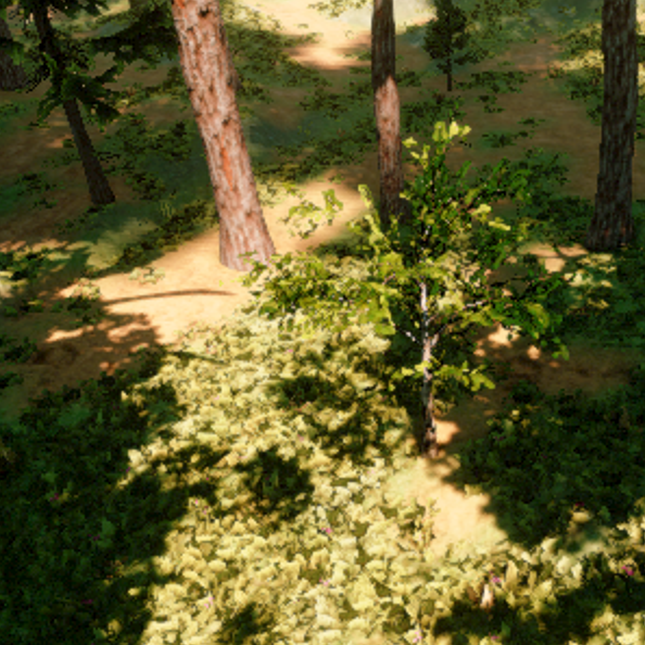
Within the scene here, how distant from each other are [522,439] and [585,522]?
2.11 metres

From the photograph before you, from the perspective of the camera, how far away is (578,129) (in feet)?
75.1

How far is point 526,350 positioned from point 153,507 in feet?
24.2

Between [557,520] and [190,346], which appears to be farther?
[190,346]

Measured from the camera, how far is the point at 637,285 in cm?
1409

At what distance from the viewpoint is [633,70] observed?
13956 millimetres

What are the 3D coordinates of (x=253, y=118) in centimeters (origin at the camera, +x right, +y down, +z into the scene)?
(-201, -663, 2445)

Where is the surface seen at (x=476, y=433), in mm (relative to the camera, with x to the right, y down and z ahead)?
(2727, 1953, 11758)

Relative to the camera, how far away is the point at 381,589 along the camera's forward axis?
945 cm

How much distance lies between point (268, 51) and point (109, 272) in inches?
626

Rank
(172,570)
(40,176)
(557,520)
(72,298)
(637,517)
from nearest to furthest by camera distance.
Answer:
(637,517), (557,520), (172,570), (72,298), (40,176)

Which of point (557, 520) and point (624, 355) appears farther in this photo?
point (624, 355)

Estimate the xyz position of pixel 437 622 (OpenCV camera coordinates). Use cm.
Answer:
(153, 396, 877)

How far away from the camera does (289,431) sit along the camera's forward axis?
499 inches

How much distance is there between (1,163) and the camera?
23.3 meters

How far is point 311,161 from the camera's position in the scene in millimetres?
22543

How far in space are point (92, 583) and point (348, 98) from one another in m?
20.6

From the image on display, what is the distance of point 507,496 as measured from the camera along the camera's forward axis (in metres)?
10.1

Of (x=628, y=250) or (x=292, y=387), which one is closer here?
(x=292, y=387)

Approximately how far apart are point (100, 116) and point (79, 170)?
5891 mm

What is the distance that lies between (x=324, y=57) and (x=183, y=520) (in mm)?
23887

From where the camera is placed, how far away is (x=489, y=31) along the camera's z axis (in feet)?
104

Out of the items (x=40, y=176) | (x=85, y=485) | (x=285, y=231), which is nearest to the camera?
(x=85, y=485)
